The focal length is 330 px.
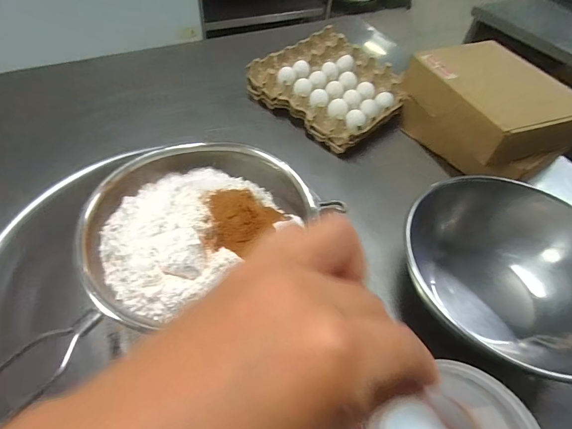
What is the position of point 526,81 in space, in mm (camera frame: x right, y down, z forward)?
(447, -246, 610)

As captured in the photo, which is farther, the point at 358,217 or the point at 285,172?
the point at 358,217

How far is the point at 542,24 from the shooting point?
1.401m

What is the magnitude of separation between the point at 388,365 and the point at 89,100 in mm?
1026

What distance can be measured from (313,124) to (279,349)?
61.9 cm

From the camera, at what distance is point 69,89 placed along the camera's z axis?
2.810 ft

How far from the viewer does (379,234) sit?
0.565 meters

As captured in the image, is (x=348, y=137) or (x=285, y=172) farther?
(x=348, y=137)

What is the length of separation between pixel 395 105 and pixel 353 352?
67.6 cm

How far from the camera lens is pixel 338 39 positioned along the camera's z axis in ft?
2.609

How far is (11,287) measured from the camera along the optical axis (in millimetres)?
265

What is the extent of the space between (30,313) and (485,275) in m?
0.567

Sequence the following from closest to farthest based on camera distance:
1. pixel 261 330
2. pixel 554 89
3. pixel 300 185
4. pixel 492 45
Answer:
pixel 261 330 < pixel 300 185 < pixel 554 89 < pixel 492 45

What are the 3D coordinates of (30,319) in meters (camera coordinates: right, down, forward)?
(-0.211, 0.086, 0.272)

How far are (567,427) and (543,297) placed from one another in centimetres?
15.5

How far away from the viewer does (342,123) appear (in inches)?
24.86

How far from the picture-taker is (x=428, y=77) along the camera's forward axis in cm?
59.5

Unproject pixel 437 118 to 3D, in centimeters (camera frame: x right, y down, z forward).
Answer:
(28.6, -18.2, 61.9)

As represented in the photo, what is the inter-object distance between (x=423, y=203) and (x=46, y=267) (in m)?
0.453

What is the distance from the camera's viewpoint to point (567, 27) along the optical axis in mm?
1303

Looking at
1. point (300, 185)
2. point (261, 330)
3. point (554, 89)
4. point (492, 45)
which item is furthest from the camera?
point (492, 45)

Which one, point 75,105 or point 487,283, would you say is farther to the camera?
point 75,105

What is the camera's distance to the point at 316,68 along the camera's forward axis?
0.744 meters
